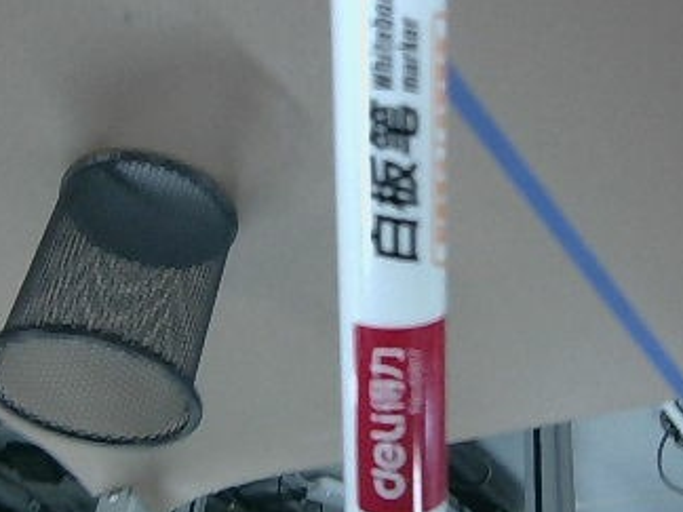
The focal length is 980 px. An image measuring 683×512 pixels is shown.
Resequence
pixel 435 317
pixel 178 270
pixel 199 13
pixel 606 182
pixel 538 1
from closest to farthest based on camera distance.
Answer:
pixel 435 317 → pixel 538 1 → pixel 199 13 → pixel 606 182 → pixel 178 270

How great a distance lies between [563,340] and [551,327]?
0.012 m

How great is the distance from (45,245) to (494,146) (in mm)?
209

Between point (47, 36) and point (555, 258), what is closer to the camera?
point (47, 36)

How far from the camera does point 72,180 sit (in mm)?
427

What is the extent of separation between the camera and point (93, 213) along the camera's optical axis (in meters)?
0.430

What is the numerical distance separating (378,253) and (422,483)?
3.2cm

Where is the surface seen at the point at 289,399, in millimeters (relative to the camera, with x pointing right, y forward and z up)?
(-29, 562, -80)

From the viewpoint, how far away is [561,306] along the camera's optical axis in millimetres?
451

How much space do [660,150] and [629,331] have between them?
0.123 m

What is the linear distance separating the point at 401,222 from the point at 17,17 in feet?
0.935

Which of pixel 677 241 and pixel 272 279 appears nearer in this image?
pixel 677 241

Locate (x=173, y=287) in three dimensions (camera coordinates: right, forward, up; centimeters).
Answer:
(-7.6, 44.7, -1.4)

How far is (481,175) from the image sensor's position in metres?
0.394

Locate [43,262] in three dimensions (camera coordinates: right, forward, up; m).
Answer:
(-0.135, 0.444, -0.003)

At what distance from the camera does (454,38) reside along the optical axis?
1.134ft

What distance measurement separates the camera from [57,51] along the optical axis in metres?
0.370

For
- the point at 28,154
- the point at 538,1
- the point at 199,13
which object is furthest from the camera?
the point at 28,154

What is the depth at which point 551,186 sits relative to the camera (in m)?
0.397

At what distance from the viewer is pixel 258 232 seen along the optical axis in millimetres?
448

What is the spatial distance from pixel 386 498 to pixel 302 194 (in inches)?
11.85

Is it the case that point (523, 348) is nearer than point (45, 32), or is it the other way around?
point (45, 32)

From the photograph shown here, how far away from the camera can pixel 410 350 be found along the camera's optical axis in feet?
0.405
